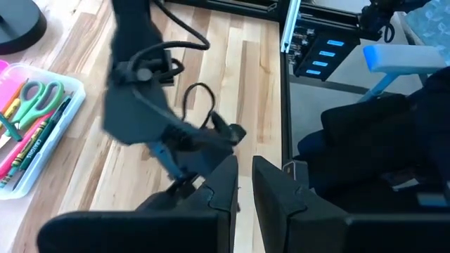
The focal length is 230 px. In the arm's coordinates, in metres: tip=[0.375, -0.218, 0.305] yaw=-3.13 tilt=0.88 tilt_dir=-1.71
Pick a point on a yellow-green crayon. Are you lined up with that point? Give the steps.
Yellow-green crayon: pixel (19, 158)
Going straight down, the gripper lands at: (200, 231)
Error right in the image ~ -0.298 m
Error up in the image ~ 0.101 m
Image right, in the arm's axes = (cos(yaw), sin(yaw)) = (cos(-3.13), sin(-3.13)) = (-1.000, -0.012)
Image up, in the arm's axes = (-sin(yaw), cos(yaw)) = (0.012, -1.000)
Move = error right * image right + error up * image up = -0.298 * (-1.000, -0.012) + 0.101 * (0.012, -1.000) = (0.299, -0.097) m
New position = tip + move = (0.375, -0.218) + (0.299, -0.097) = (0.674, -0.315) m
Distance to move = sqrt(0.299**2 + (-0.097)**2) = 0.314 m
Lined up (within 0.02 m)? 0.314 >= 0.02, so no
